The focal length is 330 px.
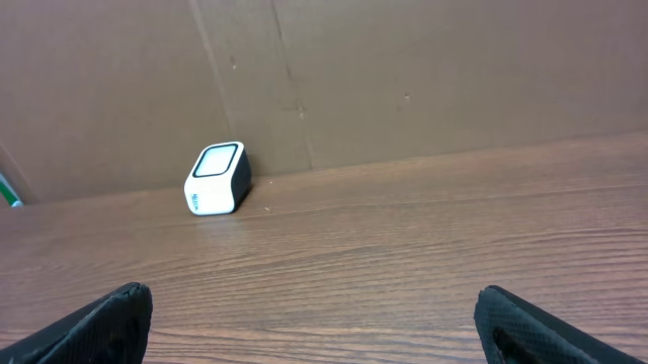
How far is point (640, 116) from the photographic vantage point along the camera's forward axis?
524 mm

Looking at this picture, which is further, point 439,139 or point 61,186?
point 61,186

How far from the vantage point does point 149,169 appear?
0.745 meters

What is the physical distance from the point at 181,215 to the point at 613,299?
23.29 inches

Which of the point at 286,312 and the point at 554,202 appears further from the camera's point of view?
the point at 554,202

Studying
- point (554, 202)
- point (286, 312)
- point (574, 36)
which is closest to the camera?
point (286, 312)

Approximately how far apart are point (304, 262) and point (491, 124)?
0.409 metres

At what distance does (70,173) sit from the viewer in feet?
2.610

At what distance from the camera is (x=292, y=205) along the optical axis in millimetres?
543

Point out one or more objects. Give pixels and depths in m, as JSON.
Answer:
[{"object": "scanner", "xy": [218, 179], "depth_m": 0.551}, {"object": "cardboard wall", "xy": [405, 71], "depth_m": 0.554}]

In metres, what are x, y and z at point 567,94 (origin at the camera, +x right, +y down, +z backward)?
(0.399, -0.140, -0.526)

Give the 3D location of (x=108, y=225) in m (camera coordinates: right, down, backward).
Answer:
(-0.404, 0.086, -0.621)

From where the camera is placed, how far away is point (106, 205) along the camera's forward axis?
0.715m

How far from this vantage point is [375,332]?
296 millimetres

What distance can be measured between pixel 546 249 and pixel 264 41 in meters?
0.513

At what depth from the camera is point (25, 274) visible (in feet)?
1.700

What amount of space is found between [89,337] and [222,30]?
1.966ft

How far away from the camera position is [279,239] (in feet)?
1.519
